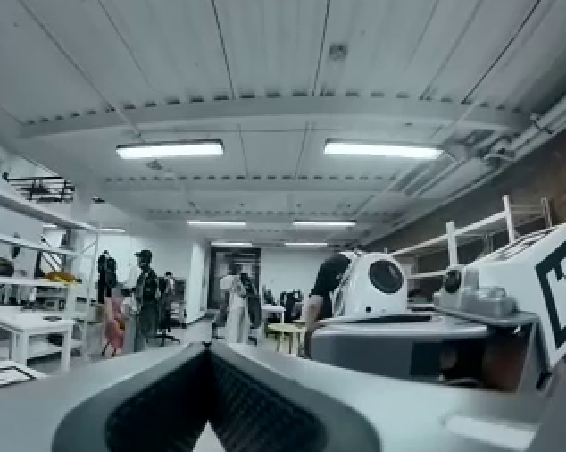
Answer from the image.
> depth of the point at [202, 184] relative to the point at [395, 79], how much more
1.96 meters farther.
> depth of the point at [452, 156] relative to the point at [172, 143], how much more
0.59 meters farther.
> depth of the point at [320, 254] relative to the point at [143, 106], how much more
3.28 meters farther.
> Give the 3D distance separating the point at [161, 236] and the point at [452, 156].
About 4.72 meters.
